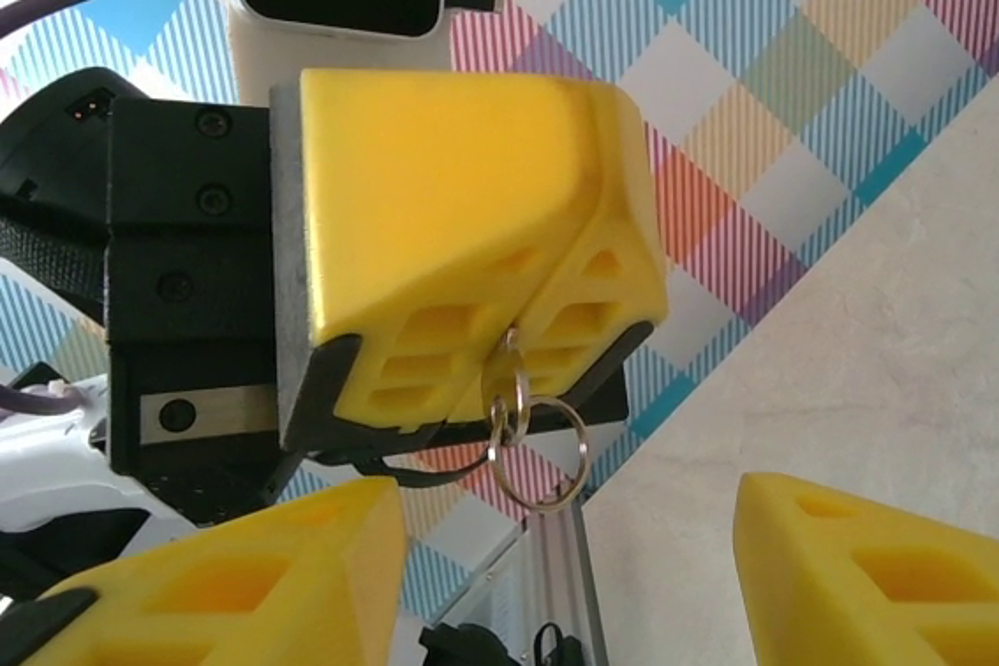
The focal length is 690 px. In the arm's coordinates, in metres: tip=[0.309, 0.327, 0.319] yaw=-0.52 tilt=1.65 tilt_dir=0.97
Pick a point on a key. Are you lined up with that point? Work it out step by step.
Key: at (513, 358)
Where the gripper would land, going straight down: (566, 510)
Gap right in the image ~ 0.009 m (as if seen from straight overhead; perspective puts the point's pixel left of the landing spot)
Gap up in the image ~ 0.006 m
Image right, in the arm's axes = (cos(yaw), sin(yaw)) = (cos(-0.52), sin(-0.52)) = (0.868, -0.497)
Image up, in the arm's axes = (-sin(yaw), cos(yaw)) = (0.497, 0.868)
Move = gap right * image right + gap up * image up = 0.009 * (0.868, -0.497) + 0.006 * (0.497, 0.868) = (0.011, 0.001) m
Goal = tip + move = (0.309, 0.327) + (0.011, 0.001) = (0.320, 0.328) m
Length of the move = sqrt(0.011**2 + 0.001**2) = 0.011 m
Lined up (within 0.02 m)? 0.011 < 0.02, so yes
